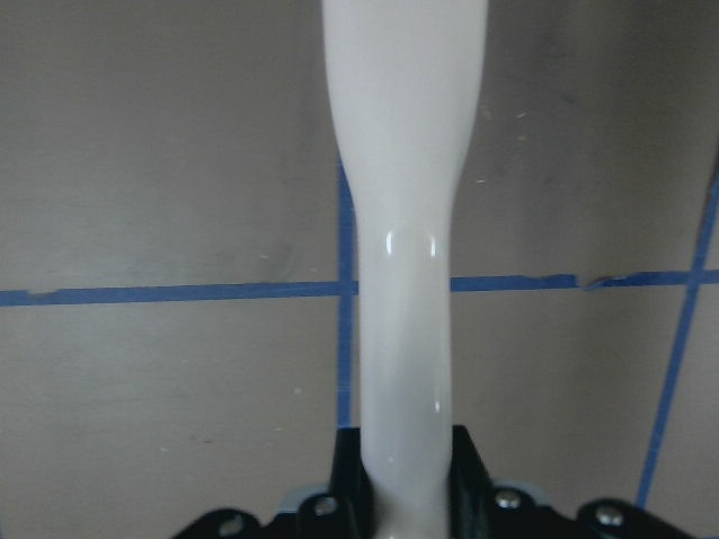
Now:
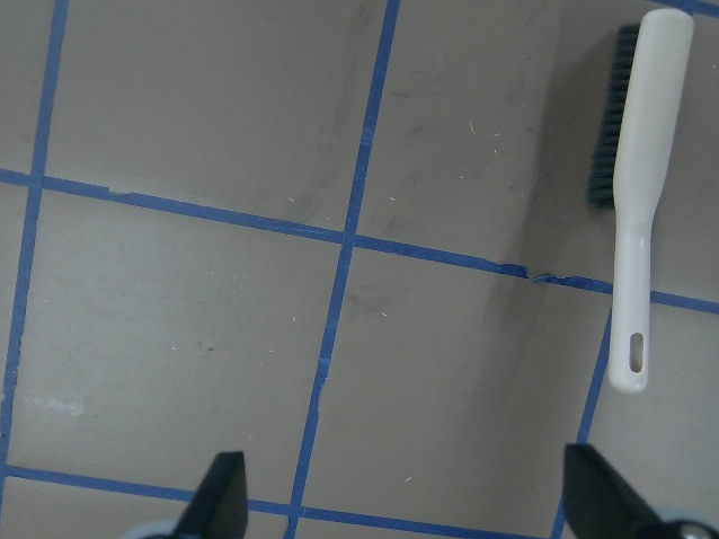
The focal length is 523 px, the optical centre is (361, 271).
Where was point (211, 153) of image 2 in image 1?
[143, 220]
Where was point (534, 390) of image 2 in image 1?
[596, 407]
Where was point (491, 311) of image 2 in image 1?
[537, 334]
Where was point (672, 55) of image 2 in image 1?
out of view
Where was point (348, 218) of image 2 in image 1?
[340, 263]
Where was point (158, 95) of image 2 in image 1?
[49, 158]
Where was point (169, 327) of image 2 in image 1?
[153, 429]
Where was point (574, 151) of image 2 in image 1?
[626, 116]
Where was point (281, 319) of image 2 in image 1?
[283, 394]
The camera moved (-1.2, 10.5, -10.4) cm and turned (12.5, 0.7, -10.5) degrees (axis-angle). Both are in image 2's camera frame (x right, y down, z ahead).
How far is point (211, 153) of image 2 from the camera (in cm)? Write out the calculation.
Match in image 1: (143, 220)
Lens distortion: small
With the camera's turn undone = (143, 220) rotated by (-12.5, -0.7, 10.5) degrees = (139, 294)
Disparity in y = 294 - 153 = 141 px
Pixels from centre = 294 - 271 = 23 px
Depth = (focal length · move down - pixels from centre · move ahead) / disparity = (523 · 10.5 - 23 · (-10.4)) / 141 = (5491.5 - (-239.2)) / 141 = 5730.7 / 141 = 40.6 cm
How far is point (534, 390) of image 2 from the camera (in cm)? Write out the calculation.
Match in image 1: (596, 407)
Lens distortion: small
With the camera's turn undone = (596, 407) rotated by (-12.5, -0.7, 10.5) degrees = (568, 582)
Disparity in y = 582 - 390 = 192 px
Pixels from centre = 582 - 271 = 311 px
Depth = (focal length · move down - pixels from centre · move ahead) / disparity = (523 · 10.5 - 311 · (-10.4)) / 192 = (5491.5 - (-3234.4)) / 192 = 8725.9 / 192 = 45.4 cm
